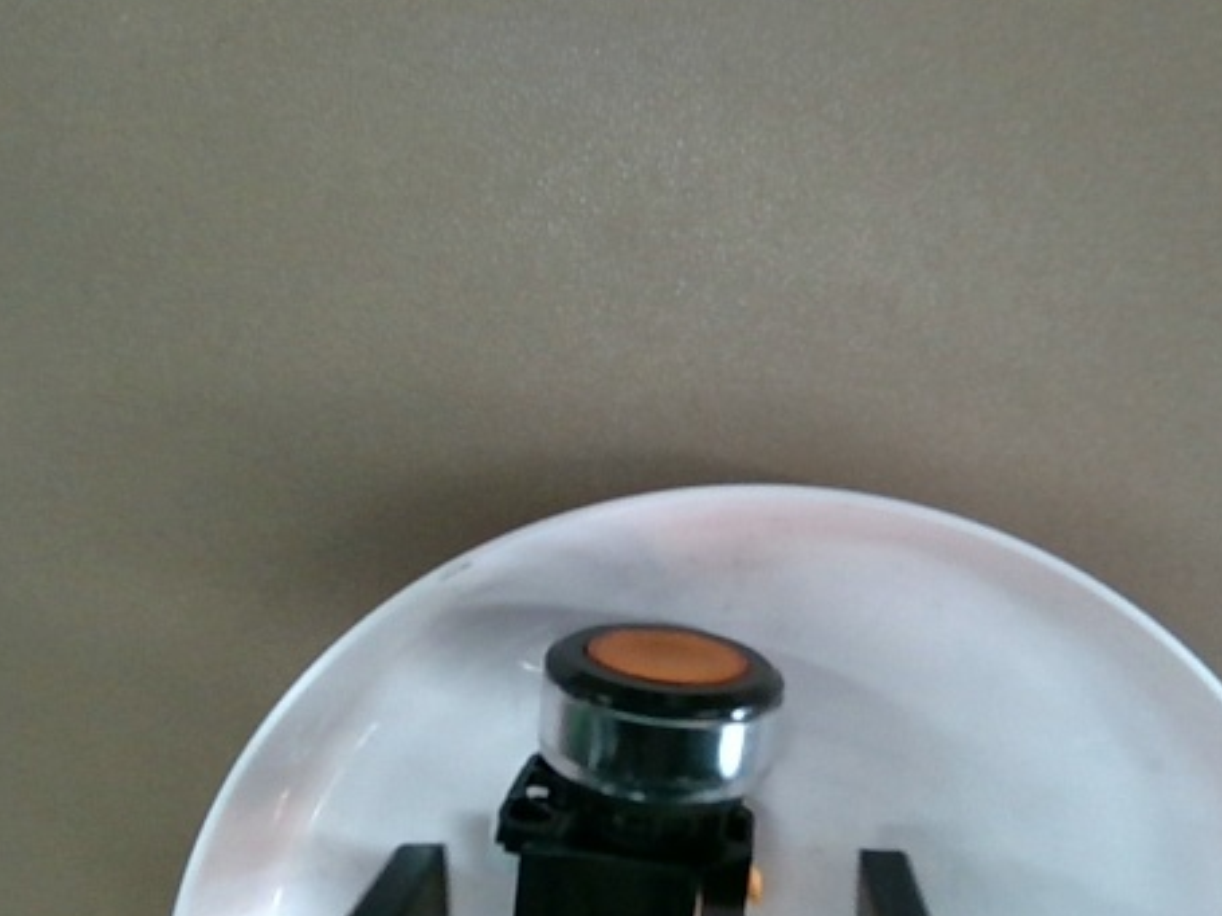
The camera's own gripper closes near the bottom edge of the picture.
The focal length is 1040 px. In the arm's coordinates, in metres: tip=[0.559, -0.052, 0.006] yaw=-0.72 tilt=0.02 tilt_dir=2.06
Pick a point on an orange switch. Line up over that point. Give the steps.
Orange switch: pixel (637, 882)
Spot straight below the gripper: (657, 901)
Gap right in the image ≈ -0.001 m
Gap up in the image ≈ 0.013 m
Image right, in the arm's axes = (cos(yaw), sin(yaw)) = (cos(-0.72), sin(-0.72)) = (0.752, -0.659)
Image up, in the arm's axes = (-sin(yaw), cos(yaw)) = (0.659, 0.752)
Move = gap right × image right + gap up × image up = -0.001 × (0.752, -0.659) + 0.013 × (0.659, 0.752) = (0.008, 0.010) m
Goal = tip + move = (0.559, -0.052) + (0.008, 0.010) = (0.567, -0.042) m
Distance to move = √(0.008² + 0.010²) = 0.013 m
Lined up already (within 0.02 m)? 0.013 < 0.02, so yes
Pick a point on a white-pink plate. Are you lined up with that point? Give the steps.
White-pink plate: pixel (1123, 761)
Spot straight below the gripper: (657, 901)
Gap right in the image ≈ 0.074 m
Gap up in the image ≈ 0.022 m
Image right, in the arm's axes = (cos(yaw), sin(yaw)) = (cos(-0.72), sin(-0.72)) = (0.752, -0.659)
Image up, in the arm's axes = (-sin(yaw), cos(yaw)) = (0.659, 0.752)
Move = gap right × image right + gap up × image up = 0.074 × (0.752, -0.659) + 0.022 × (0.659, 0.752) = (0.070, -0.032) m
Goal = tip + move = (0.559, -0.052) + (0.070, -0.032) = (0.629, -0.084) m
Distance to move = √(0.070² + (-0.032)²) = 0.077 m
Lined up (within 0.02 m)? 0.077 ≥ 0.02, so no
